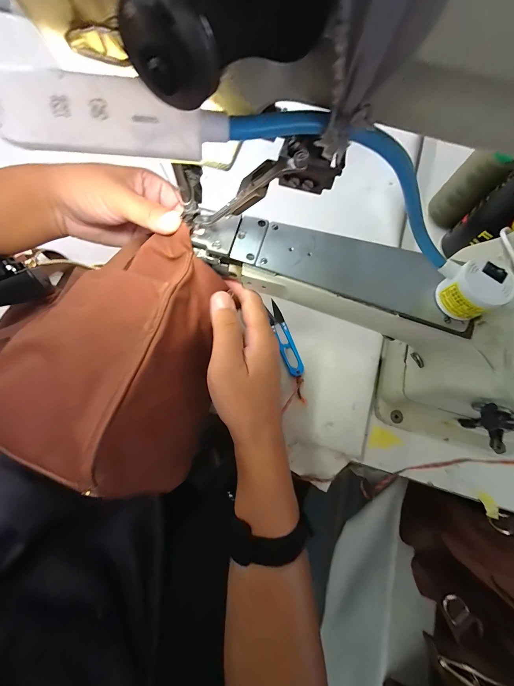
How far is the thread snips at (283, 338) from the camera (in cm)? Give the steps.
Edges: (271, 299), (302, 375)
Real size ≈ 10.1 cm
Apparent size = √((302 − 271)² + (375 − 299)²) = 82 px
Focal length ≈ 280 px
Depth = focal length × real size / apparent size = 280 × 10.1 / 82 = 34.5 cm
